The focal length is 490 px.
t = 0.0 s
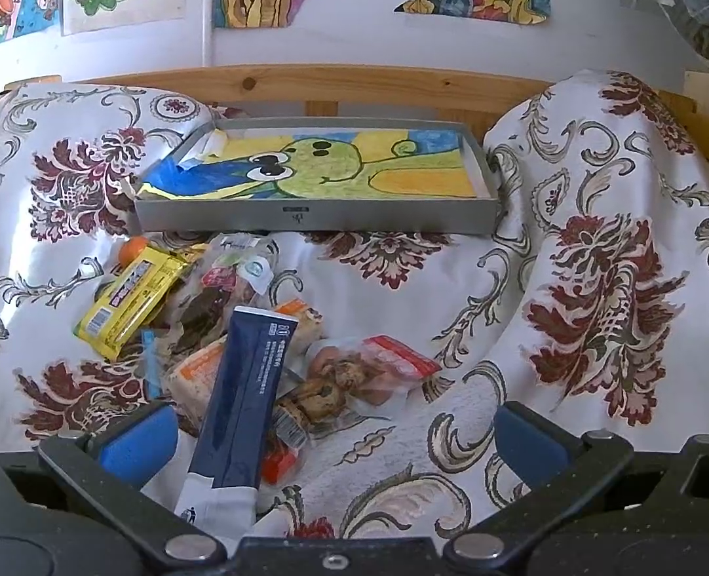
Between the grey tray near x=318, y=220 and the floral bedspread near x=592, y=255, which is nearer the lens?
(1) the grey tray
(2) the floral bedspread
2
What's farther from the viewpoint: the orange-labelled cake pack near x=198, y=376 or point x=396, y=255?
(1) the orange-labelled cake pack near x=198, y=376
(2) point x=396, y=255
2
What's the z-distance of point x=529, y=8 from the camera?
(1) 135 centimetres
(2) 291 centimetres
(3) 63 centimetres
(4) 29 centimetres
3
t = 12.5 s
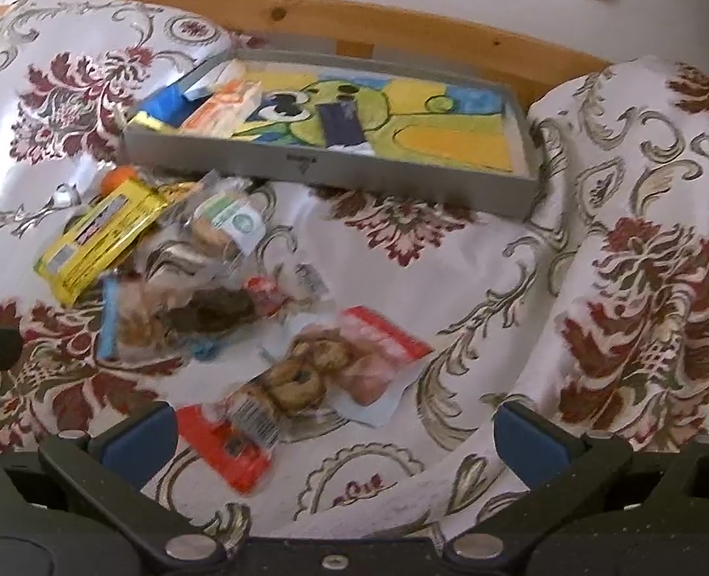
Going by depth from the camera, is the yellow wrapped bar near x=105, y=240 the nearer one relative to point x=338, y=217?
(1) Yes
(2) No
1
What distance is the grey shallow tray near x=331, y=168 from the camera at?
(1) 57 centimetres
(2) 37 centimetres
2
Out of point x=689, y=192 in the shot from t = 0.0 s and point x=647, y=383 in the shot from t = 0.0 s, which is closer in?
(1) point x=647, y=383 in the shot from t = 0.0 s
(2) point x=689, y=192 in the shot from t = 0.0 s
1
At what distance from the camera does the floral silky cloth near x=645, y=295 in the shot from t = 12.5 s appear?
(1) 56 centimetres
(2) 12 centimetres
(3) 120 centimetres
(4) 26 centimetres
4
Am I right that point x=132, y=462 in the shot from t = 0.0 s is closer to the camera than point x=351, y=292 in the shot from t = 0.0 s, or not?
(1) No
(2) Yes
2
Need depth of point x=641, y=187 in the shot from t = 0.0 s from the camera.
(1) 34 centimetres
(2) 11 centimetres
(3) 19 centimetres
1
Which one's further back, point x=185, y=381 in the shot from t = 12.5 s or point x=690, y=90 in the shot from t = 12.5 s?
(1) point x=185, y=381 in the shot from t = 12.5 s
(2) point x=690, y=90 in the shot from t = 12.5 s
2
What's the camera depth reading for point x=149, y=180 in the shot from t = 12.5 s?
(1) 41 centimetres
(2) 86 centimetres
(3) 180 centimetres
1
